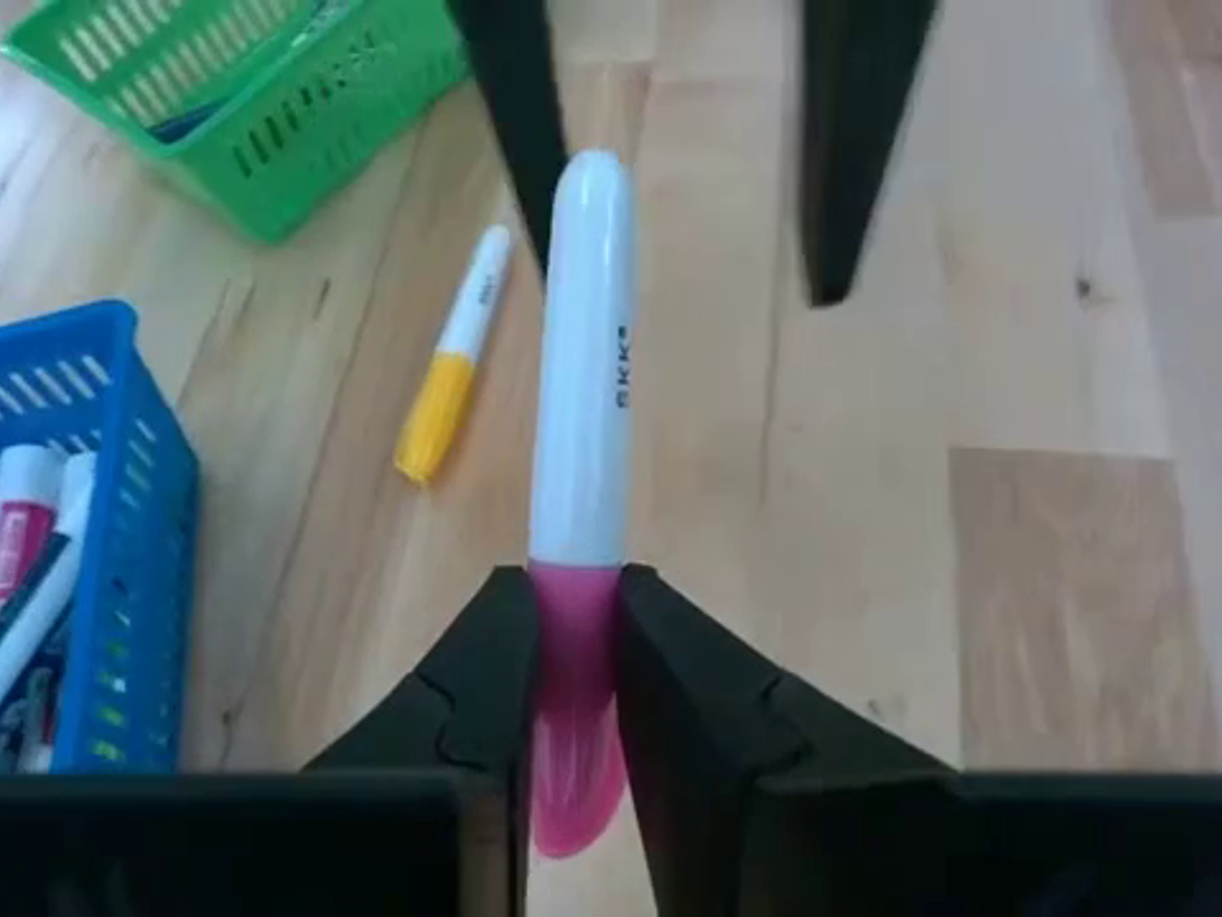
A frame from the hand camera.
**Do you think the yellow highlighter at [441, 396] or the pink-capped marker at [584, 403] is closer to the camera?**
the pink-capped marker

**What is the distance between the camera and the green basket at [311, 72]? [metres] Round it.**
0.25 m

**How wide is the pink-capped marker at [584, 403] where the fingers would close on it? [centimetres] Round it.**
1 cm

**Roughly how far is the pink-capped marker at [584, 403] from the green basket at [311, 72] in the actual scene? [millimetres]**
197 mm

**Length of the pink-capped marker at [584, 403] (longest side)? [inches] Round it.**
3 in

